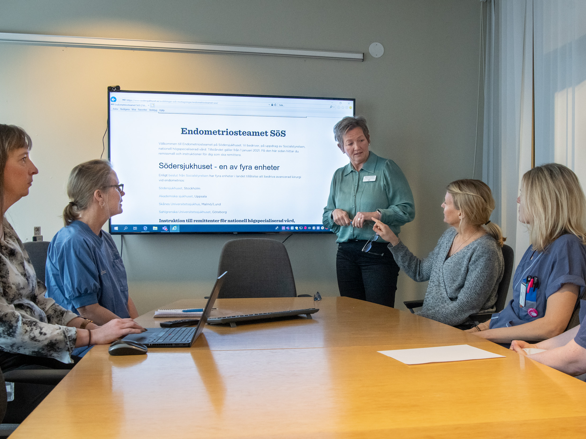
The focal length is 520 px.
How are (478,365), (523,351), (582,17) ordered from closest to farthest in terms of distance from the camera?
(478,365)
(523,351)
(582,17)

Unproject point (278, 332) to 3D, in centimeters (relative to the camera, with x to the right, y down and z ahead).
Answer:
(-5, 36, 164)

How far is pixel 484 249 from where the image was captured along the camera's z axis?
2192 millimetres

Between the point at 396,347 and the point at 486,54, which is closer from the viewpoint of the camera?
the point at 396,347

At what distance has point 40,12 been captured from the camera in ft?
12.3

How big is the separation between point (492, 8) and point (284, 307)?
315cm

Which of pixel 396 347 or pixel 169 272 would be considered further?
pixel 169 272

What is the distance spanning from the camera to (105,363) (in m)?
1.26

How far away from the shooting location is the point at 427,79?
4086 mm

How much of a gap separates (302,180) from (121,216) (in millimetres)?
1316

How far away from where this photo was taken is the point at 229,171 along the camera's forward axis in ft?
12.4

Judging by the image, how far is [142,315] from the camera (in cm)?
206

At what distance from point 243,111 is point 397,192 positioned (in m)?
1.26

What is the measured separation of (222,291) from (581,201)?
6.09ft

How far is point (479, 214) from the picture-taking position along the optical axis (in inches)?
92.0

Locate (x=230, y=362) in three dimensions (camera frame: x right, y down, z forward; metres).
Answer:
(-0.15, 0.35, 1.26)

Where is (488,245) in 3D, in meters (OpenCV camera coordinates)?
(0.84, 0.11, 2.21)

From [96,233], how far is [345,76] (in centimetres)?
236

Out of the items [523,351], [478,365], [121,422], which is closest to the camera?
[121,422]

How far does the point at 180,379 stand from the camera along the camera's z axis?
1114mm

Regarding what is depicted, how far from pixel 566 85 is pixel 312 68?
1767 millimetres

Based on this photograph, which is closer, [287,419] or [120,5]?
[287,419]

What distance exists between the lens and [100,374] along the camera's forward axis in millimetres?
1157
